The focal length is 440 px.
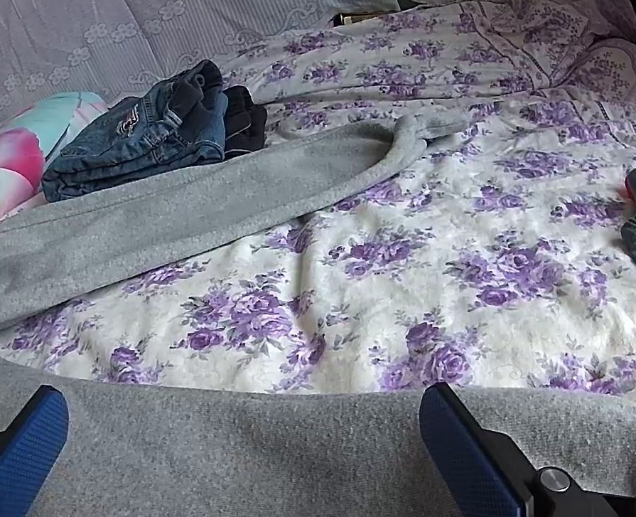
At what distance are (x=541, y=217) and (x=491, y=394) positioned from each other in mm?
173

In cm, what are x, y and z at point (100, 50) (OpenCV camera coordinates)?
(-40.6, -41.0, 70.3)

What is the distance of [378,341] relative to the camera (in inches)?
8.06

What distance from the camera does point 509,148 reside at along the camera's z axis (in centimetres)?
38.1

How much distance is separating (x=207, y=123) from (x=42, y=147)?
31.8 centimetres

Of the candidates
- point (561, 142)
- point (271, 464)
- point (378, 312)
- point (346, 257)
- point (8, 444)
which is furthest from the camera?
point (561, 142)

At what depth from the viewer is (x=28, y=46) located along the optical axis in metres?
0.668

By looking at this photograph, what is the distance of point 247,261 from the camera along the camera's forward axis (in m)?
0.290

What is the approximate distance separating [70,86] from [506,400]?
35.72 inches

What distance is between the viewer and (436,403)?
0.356ft

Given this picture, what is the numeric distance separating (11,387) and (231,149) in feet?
1.165

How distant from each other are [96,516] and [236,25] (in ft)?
2.418

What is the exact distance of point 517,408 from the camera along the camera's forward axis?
0.132m

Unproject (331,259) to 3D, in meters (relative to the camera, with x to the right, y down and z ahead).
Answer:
(0.009, 0.000, 0.276)

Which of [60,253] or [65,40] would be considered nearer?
[60,253]

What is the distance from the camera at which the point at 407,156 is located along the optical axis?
39.0 cm

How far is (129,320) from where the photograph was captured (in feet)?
0.811

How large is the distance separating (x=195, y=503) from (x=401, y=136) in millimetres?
351

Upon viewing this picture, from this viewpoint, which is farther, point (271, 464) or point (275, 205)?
point (275, 205)

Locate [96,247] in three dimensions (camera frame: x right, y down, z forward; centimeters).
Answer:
(-18.6, -1.0, 33.5)

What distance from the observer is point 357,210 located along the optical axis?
327 millimetres

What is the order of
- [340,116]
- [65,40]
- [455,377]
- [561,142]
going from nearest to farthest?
[455,377]
[561,142]
[340,116]
[65,40]

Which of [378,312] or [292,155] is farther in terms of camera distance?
[292,155]
